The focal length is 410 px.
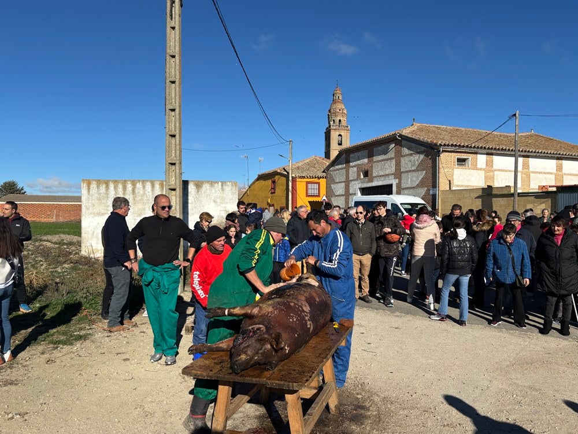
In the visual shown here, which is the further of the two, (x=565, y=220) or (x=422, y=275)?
(x=422, y=275)

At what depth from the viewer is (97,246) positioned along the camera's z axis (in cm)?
1209

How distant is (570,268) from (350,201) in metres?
26.8

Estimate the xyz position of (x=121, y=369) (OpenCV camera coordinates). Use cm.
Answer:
(-199, 181, 490)

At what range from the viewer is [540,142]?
2941 cm

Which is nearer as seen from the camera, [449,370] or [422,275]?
[449,370]

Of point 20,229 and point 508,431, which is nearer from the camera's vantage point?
point 508,431

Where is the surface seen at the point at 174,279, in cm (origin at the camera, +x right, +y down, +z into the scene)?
(-142, 78, 515)

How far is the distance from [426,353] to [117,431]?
3.81m

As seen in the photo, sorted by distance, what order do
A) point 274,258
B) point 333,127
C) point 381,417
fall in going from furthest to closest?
point 333,127
point 274,258
point 381,417

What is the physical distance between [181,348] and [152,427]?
2.03 metres

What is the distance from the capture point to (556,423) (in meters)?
3.67

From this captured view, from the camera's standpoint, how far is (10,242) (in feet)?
15.8

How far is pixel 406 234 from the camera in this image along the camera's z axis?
34.6ft

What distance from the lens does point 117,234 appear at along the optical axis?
602cm

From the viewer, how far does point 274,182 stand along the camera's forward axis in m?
44.6

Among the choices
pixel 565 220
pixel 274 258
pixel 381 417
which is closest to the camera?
pixel 381 417

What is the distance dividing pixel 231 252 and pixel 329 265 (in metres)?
1.03

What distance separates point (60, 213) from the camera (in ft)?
204

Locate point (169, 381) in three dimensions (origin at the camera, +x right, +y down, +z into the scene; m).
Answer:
(-1.33, 1.82, 4.57)

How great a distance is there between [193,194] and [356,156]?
22.6 m

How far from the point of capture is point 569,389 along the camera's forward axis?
4352 mm

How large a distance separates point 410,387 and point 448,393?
1.26 ft
